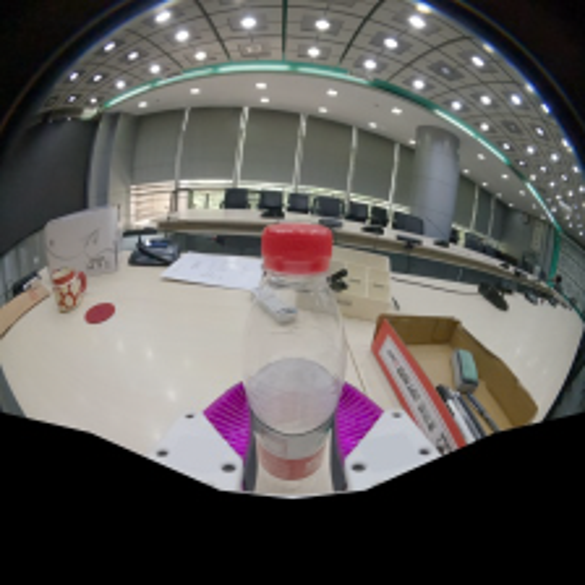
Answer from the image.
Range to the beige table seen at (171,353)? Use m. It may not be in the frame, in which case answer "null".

0.33

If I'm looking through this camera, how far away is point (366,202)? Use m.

5.52

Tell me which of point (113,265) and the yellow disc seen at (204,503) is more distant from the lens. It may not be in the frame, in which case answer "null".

null

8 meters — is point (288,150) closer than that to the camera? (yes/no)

yes

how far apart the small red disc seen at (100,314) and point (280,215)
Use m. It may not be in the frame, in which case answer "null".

1.78

